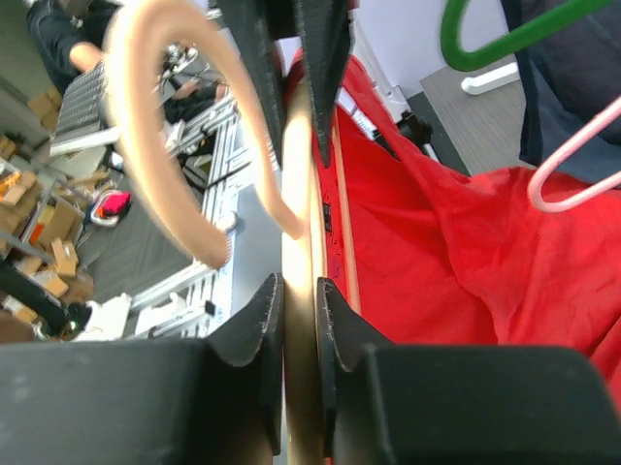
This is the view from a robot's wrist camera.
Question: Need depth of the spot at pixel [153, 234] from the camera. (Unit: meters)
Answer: approx. 2.93 m

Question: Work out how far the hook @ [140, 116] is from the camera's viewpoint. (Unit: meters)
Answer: approx. 0.07 m

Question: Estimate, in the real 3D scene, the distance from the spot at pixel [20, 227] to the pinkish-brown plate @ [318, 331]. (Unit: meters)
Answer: pinkish-brown plate not visible

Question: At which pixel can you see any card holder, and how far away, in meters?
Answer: can't see any card holder

